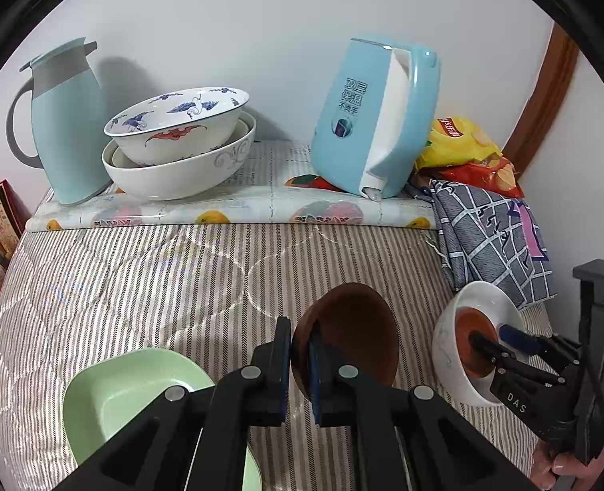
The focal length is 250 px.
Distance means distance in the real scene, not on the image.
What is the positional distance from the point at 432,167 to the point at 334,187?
16.7 centimetres

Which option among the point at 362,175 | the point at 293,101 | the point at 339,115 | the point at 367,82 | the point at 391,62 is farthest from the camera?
the point at 293,101

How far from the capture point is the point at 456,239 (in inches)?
10.04

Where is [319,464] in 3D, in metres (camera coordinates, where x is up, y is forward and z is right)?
(-0.169, 0.134, 0.015)

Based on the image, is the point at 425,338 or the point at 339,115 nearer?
the point at 425,338

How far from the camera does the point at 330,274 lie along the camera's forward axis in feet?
0.800

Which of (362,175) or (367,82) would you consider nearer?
(367,82)

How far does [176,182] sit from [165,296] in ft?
0.361

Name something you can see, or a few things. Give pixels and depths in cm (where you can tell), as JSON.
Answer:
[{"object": "white bowl", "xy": [448, 344], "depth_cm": 15.7}, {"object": "green square dish", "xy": [133, 396], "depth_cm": 12.9}, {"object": "light-blue jug", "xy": [67, 121]}, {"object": "blue kettle", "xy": [373, 117], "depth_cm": 23.3}, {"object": "dark brown bowl", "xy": [353, 336], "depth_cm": 13.0}]

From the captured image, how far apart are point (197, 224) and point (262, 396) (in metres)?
0.228

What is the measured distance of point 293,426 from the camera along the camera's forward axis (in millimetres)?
153

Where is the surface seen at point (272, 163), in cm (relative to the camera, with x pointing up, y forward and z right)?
(12.0, 34.4, -4.3)

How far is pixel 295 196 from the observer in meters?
0.268

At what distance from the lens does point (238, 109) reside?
22.6 centimetres

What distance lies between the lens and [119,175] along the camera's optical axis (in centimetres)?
19.0

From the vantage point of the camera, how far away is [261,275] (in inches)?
9.12

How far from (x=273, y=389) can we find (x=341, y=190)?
28.6 centimetres

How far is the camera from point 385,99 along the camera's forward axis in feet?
0.694
